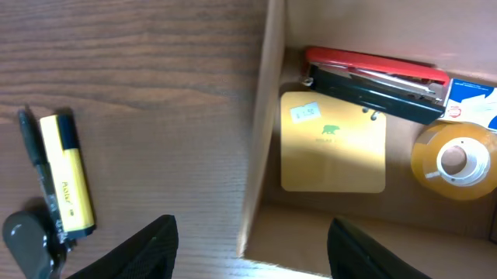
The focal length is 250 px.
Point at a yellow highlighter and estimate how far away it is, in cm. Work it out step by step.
Location: (60, 142)
Opposite edges: (55, 115), (80, 237)
Apparent span = √((80 − 55)² + (237 − 115)²) = 125 px
True span ≈ 11.4 cm
Distance from the camera = focal length × true span ÷ apparent span = 250 × 11.4 ÷ 125 = 22.8 cm
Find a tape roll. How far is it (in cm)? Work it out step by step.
Location: (463, 182)
Opposite edges: (454, 124), (454, 198)
Apparent span = 198 − 124 = 74 px
True span ≈ 5.4 cm
Distance from the camera = focal length × true span ÷ apparent span = 250 × 5.4 ÷ 74 = 18.2 cm
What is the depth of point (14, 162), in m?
0.25
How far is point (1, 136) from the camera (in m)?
0.25
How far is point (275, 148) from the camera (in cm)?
20.8
